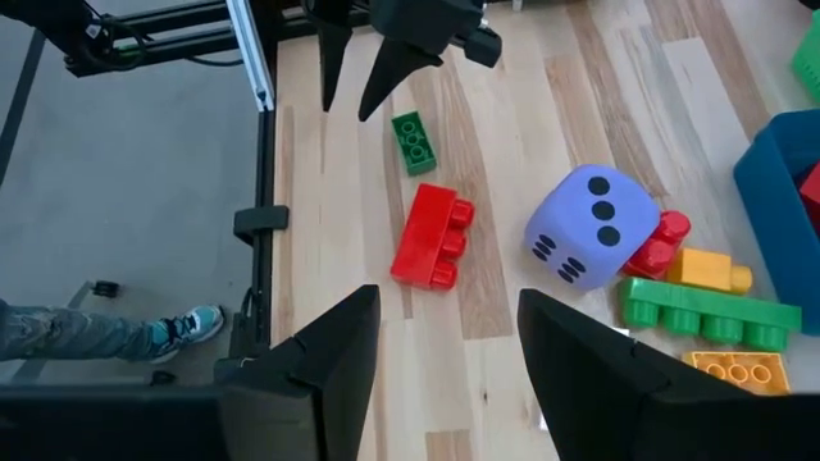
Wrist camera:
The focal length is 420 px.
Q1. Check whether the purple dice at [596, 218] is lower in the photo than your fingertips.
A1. No.

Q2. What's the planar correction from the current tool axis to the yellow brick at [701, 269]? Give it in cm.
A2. Move 23.4 cm right and 9.5 cm down.

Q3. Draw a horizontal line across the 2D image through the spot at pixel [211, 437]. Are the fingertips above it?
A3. Yes.

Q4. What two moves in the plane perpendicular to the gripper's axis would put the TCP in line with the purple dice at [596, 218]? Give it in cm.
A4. Go 13.5 cm right and 4.8 cm down.

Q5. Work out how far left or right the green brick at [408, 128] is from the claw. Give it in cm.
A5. 1.3 cm left.

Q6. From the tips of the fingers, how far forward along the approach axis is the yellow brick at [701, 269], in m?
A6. Roughly 0.218 m.

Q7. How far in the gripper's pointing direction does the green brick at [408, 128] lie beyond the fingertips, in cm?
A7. Close to 36.1 cm.

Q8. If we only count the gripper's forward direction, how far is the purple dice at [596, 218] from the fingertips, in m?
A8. 0.212 m in the pointing direction.

